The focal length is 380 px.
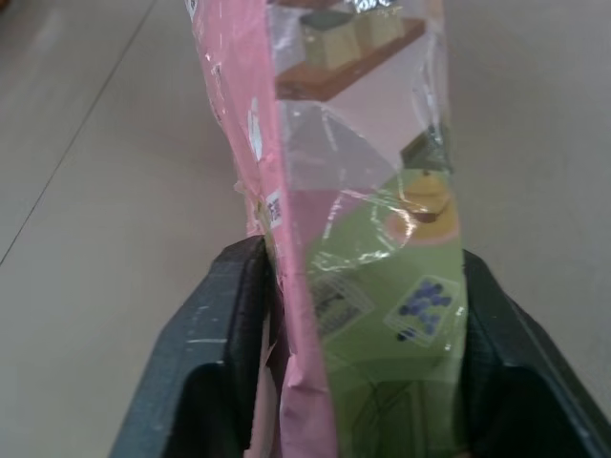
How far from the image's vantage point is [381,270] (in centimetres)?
6.0

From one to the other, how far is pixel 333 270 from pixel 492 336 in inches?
1.07

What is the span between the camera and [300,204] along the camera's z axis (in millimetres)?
61

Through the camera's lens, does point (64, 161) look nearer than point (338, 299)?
No

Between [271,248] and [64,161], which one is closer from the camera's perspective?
[271,248]

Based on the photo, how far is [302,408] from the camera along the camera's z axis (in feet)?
0.204

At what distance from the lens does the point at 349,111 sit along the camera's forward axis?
0.061 metres

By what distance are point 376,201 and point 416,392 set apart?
0.032 m

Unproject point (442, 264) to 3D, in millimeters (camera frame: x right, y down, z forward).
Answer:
(22, 6, 60)

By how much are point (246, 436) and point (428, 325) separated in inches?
1.46

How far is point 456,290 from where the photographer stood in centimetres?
6.0

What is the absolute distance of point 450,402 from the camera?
61mm

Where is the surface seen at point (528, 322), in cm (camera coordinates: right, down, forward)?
(3.8, 1.6, 6.4)

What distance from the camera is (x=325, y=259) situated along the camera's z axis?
60mm

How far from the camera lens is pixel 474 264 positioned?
0.077m

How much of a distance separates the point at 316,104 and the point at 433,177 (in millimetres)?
23

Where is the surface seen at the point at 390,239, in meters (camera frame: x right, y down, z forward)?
(0.014, 0.002, 0.060)

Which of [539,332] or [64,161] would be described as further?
[64,161]

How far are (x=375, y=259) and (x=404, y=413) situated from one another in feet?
0.086

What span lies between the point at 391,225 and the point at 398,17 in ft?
0.116

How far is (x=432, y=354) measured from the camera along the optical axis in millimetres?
60
